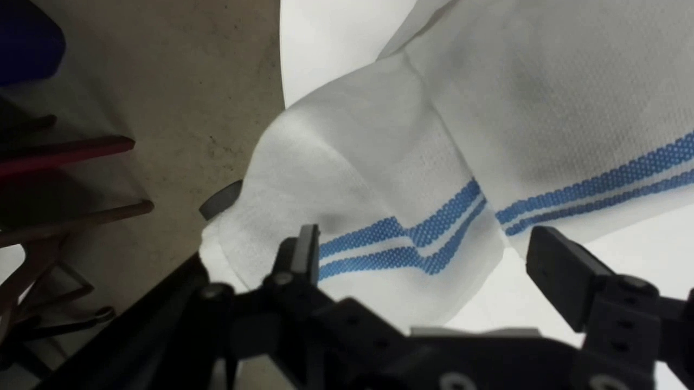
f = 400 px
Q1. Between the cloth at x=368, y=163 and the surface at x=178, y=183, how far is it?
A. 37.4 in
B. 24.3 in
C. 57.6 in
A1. C. 57.6 in

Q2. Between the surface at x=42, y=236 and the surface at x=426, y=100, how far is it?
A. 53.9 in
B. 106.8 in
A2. A. 53.9 in

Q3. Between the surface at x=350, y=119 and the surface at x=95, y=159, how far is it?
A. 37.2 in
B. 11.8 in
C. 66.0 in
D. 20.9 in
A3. C. 66.0 in

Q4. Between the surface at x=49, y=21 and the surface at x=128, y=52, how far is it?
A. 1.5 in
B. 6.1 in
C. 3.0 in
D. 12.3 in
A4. D. 12.3 in

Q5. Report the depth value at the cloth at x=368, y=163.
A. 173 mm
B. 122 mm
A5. A. 173 mm

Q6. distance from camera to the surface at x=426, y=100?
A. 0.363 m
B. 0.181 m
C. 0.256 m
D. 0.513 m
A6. B. 0.181 m

